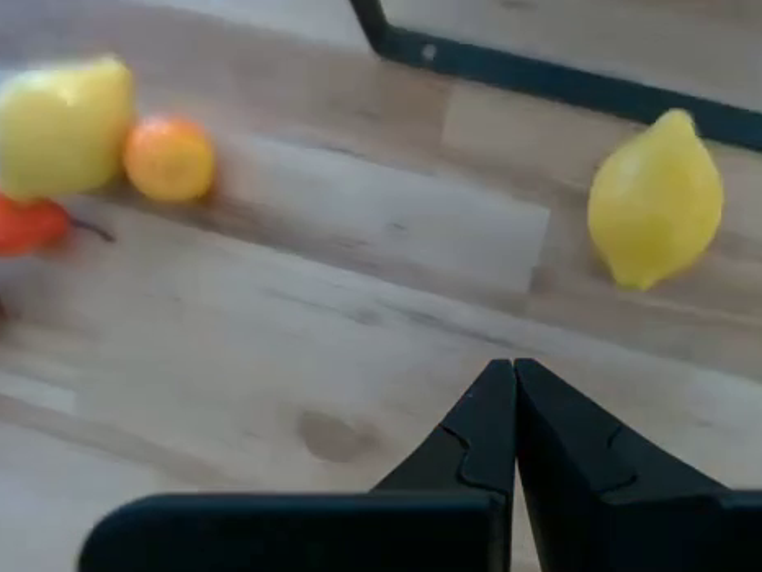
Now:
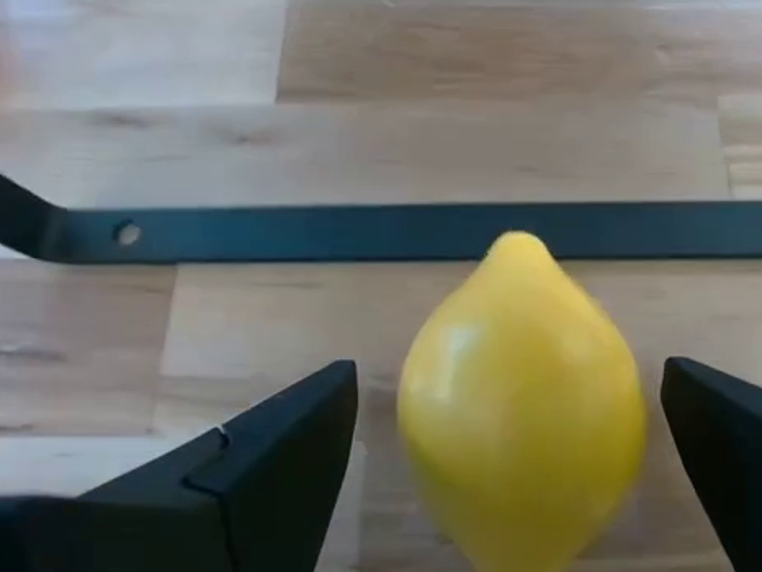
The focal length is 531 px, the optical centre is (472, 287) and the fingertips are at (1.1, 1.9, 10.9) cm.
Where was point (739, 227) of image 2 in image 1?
out of view
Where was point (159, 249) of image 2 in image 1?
[446, 66]
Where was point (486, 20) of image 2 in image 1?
out of view
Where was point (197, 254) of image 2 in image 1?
[470, 74]
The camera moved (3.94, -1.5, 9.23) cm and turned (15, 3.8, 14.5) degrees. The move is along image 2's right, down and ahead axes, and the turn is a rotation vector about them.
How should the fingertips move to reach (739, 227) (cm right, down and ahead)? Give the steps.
In image 1: out of view, so can't triangulate
Depth ≈ 12.5 cm
Right of the camera = (x - centre x) · depth / focal length = (739 - 472) · 12.5 / 531 = 6.3 cm
Down from the camera = (y - centre y) · depth / focal length = (227 - 287) · 12.5 / 531 = -1.4 cm
Offset = (right, down, depth) - fingertips = (6.3, -1.4, 12.5) - (1.1, 1.9, 10.9) = (5.2, -3.3, 1.6) cm
Between the fingers? no
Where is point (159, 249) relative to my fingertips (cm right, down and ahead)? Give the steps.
In image 1: (446, 66)
Lens distortion: small
Corrected for the turn = (446, 66) rotated by (-15, -3.8, -14.5) degrees = (379, 230)
Parallax in x = 379 - 159 = 220 px
Pixels from centre = 379 - 472 = -93 px
Depth = (focal length · move right - pixels from centre · move ahead) / parallax = (531 · 3.94 - (-93) · 9.23) / 220 = (2092.14 - (-858.39)) / 220 = 2950.53 / 220 = 13.4 cm
Right of the camera = (x - centre x) · depth / focal length = (159 - 472) · 13.4 / 531 = -7.9 cm
Down from the camera = (y - centre y) · depth / focal length = (249 - 287) · 13.4 / 531 = -1.0 cm
Offset = (right, down, depth) - fingertips = (-7.9, -1.0, 13.4) - (1.1, 1.9, 10.9) = (-9.0, -2.9, 2.5) cm
Between the fingers? no
